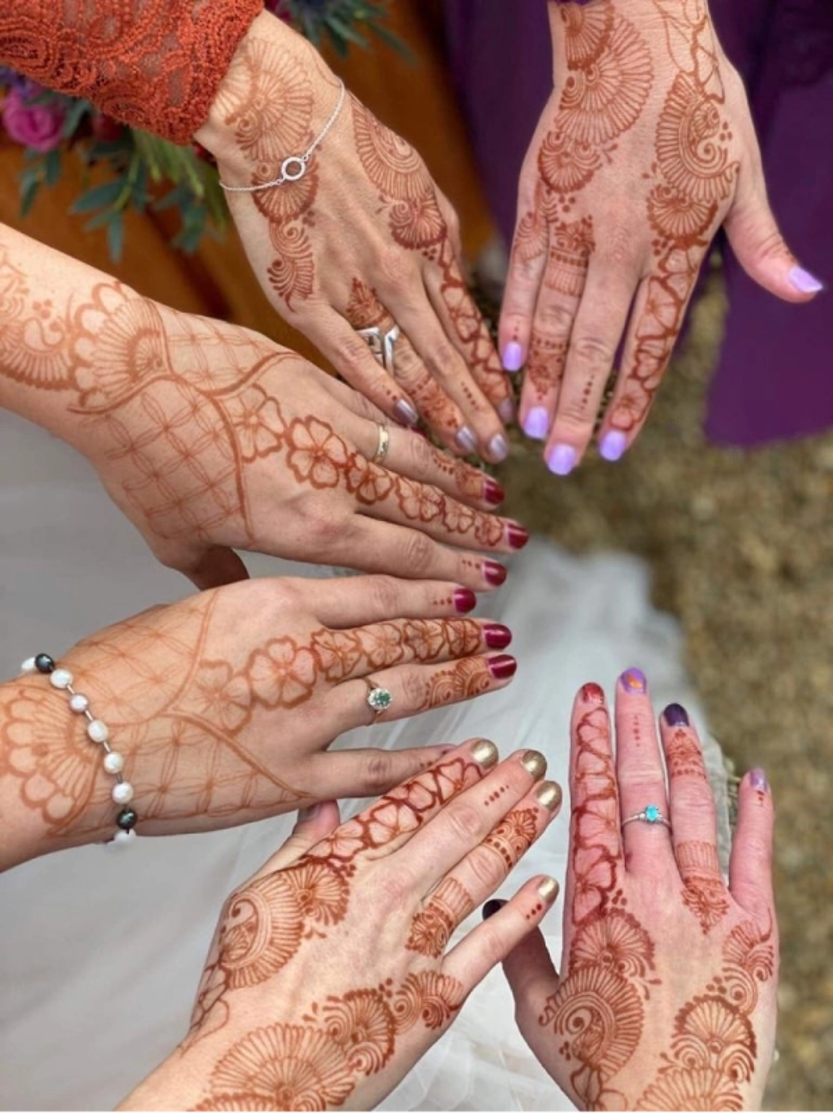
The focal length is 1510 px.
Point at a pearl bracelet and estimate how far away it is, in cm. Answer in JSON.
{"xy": [95, 737], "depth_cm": 44.1}
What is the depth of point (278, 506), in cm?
48.1
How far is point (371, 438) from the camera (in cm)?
50.1
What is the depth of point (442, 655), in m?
0.50
